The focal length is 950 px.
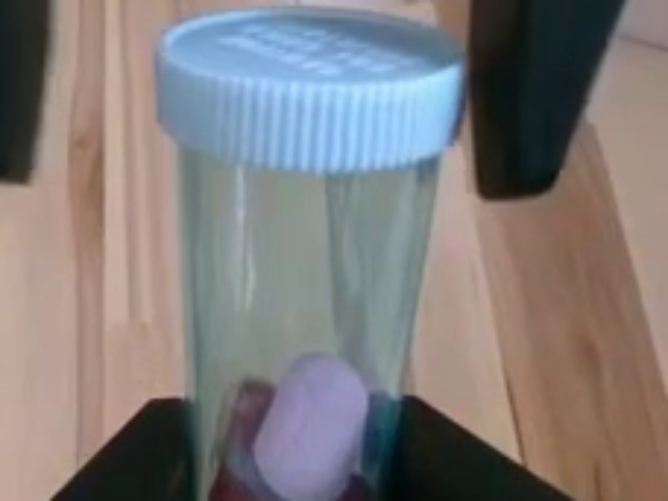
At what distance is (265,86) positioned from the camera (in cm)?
7.2

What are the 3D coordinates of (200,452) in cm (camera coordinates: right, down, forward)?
(-1.3, 2.0, 9.1)

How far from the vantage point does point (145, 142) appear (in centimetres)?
35.8

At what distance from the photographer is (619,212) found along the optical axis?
0.313m

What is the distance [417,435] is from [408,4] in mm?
290

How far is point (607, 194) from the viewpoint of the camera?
1.036 feet

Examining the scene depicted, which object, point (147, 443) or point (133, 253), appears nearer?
point (147, 443)

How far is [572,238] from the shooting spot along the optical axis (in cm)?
31.2

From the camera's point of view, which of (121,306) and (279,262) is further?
(121,306)

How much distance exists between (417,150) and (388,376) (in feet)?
0.077

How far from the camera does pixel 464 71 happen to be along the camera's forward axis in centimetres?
8.1

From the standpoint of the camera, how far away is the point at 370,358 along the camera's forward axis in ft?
0.283

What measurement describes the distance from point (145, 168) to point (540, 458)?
0.570ft

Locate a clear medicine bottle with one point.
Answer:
[291, 306]

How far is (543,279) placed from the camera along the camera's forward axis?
30.8 centimetres

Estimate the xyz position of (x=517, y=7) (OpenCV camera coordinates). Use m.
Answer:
(0.014, -0.019, 0.077)

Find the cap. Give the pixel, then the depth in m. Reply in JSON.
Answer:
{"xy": [309, 71], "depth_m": 0.074}
